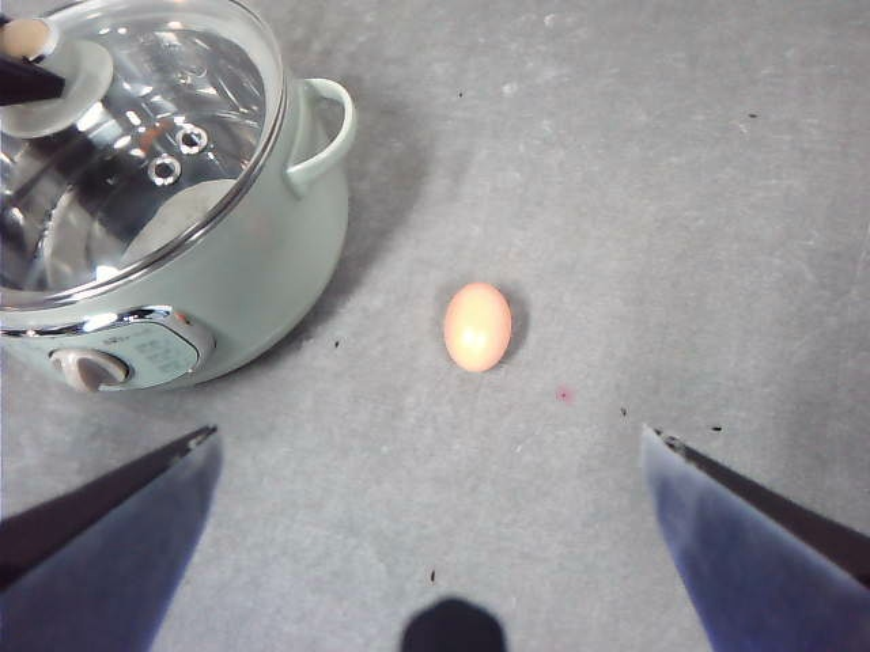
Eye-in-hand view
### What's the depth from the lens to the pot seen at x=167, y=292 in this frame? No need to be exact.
about 32 cm

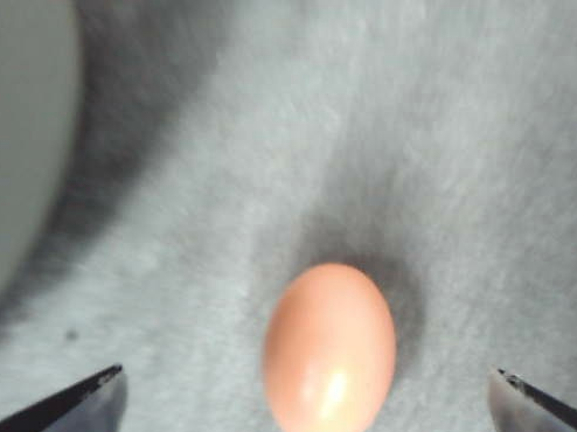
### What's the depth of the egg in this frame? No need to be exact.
about 16 cm

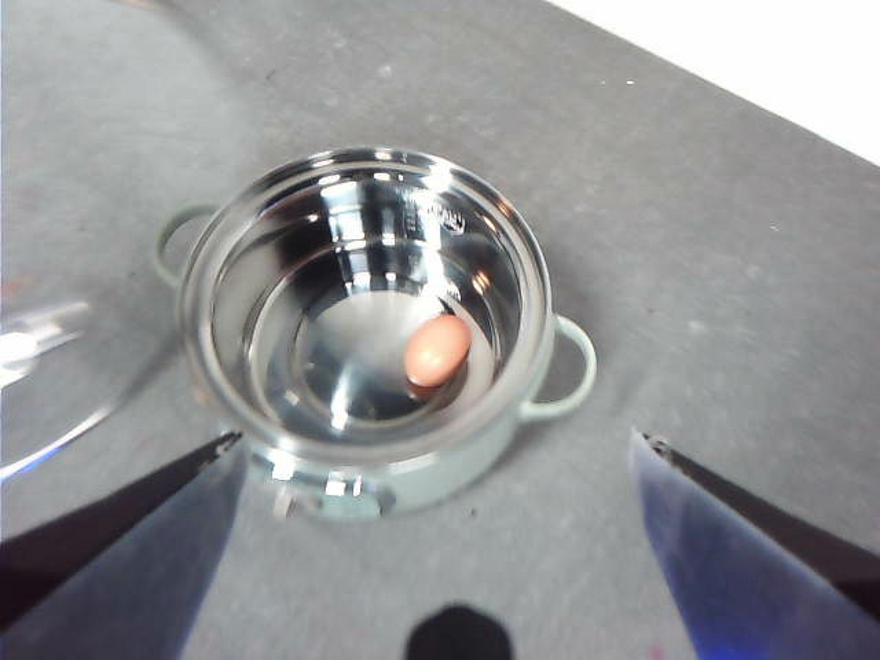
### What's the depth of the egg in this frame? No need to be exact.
about 46 cm

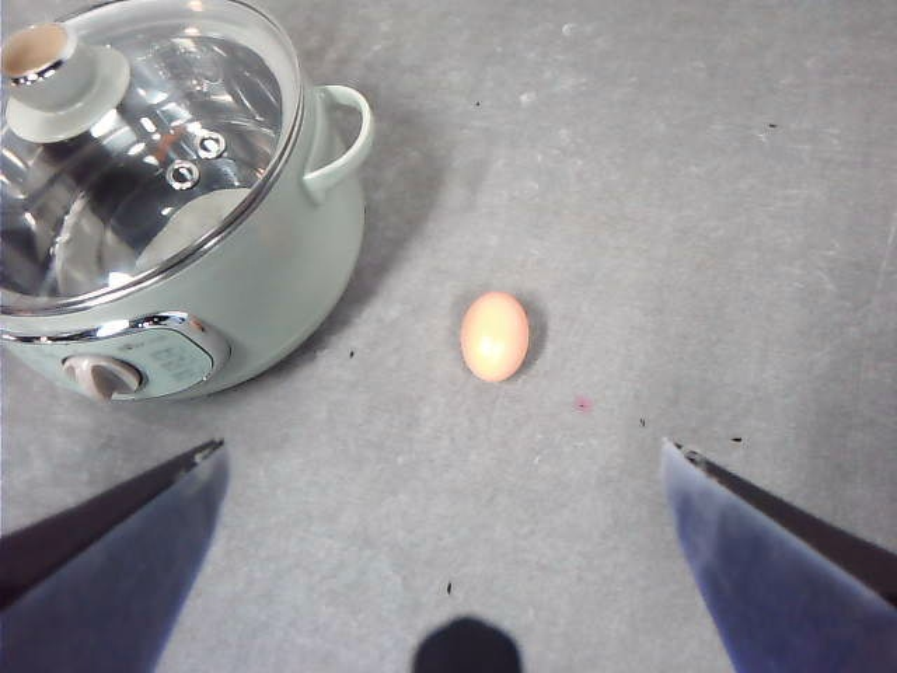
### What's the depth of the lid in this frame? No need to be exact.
about 43 cm

